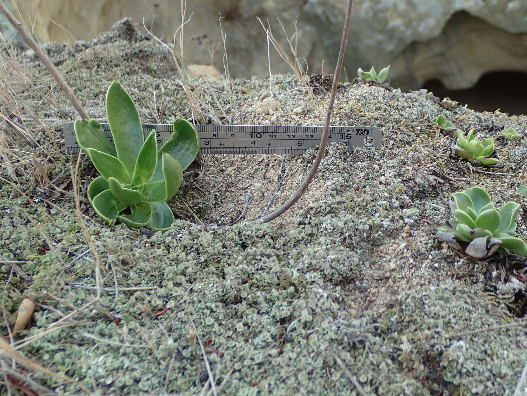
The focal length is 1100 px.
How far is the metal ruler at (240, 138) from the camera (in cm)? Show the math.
Edges: (64, 138), (381, 138)
Real span: about 15.3 cm
Apparent span = 381 - 64 = 317 px
Distance from the camera = focal length * real span / apparent span = 1100 * 15.3 / 317 = 53.1 cm
